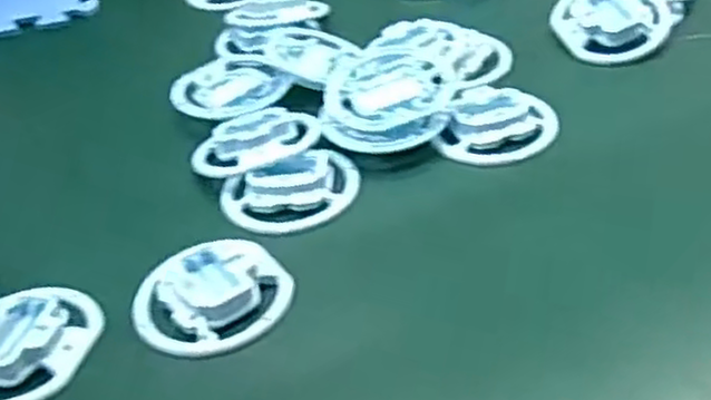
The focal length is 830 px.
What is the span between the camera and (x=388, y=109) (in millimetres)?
690

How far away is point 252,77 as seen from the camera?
0.79m

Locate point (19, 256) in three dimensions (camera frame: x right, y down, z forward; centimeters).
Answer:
(-26.6, 4.5, 66.7)

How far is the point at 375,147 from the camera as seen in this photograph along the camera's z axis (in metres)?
0.67

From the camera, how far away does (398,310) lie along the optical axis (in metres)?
0.55

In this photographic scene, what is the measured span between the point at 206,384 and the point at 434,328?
149 mm

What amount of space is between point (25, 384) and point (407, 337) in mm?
242

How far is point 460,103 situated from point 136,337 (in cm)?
31.9

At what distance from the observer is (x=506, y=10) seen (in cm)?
86.1

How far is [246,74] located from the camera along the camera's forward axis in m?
0.80

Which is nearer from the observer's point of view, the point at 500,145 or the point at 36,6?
the point at 500,145

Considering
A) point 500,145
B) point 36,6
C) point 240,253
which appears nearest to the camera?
point 240,253

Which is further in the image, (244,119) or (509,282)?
(244,119)

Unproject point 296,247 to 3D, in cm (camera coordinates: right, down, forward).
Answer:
(-4.1, 3.4, 59.2)

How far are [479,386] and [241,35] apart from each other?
0.49 m

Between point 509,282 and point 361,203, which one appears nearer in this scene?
point 509,282

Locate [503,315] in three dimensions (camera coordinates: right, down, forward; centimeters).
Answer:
(9.6, 7.6, 54.2)

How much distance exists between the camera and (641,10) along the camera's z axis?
0.77 meters

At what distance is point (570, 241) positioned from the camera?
56.9cm

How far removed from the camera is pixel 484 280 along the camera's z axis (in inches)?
21.83

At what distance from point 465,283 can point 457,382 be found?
0.07 meters

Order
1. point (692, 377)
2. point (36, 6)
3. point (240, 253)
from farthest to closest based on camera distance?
1. point (36, 6)
2. point (240, 253)
3. point (692, 377)

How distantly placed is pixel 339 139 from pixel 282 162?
0.168 feet
